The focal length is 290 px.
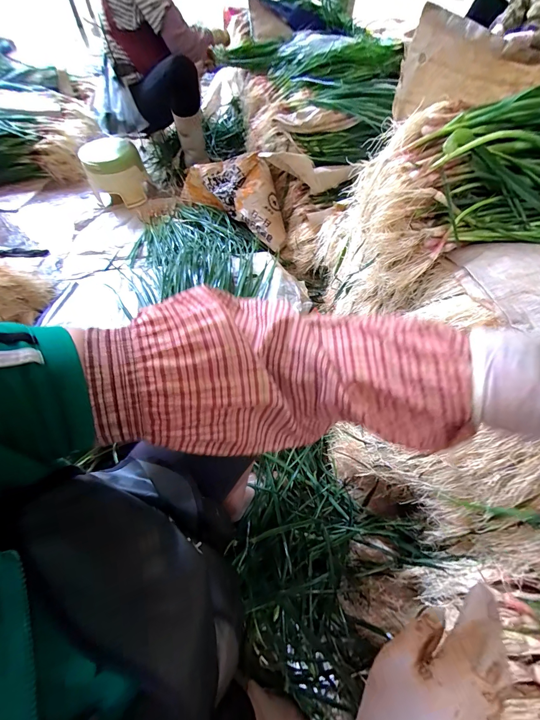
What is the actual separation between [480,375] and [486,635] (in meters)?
0.23

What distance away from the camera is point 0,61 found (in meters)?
1.53

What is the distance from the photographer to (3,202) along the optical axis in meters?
1.27

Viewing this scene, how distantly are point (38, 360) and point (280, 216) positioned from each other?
44.85 inches

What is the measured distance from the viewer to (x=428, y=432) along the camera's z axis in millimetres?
197

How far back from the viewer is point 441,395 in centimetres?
16.8

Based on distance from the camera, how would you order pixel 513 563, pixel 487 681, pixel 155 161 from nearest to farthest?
1. pixel 487 681
2. pixel 513 563
3. pixel 155 161

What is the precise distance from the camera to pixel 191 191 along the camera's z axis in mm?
1179

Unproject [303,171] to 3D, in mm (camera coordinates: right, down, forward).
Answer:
(110, -624, 956)

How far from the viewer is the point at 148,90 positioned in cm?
110.7

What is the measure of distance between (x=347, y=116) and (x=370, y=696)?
4.616ft

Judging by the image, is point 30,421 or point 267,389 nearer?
point 30,421

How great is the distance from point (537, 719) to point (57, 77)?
2453 millimetres

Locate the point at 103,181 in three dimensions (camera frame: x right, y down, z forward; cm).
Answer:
(-66.8, -71.8, 116.2)

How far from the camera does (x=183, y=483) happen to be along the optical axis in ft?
1.36

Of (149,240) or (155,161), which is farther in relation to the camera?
(155,161)

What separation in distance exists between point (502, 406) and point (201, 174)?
1281 mm

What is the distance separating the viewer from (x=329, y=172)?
3.260 ft

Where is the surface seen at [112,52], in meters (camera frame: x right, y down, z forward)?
(-0.559, -1.091, 1.025)

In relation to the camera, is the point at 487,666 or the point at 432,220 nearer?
the point at 487,666

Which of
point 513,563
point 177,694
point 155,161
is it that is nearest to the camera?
point 177,694

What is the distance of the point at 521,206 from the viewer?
0.45 m

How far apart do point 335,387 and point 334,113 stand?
1.25 metres
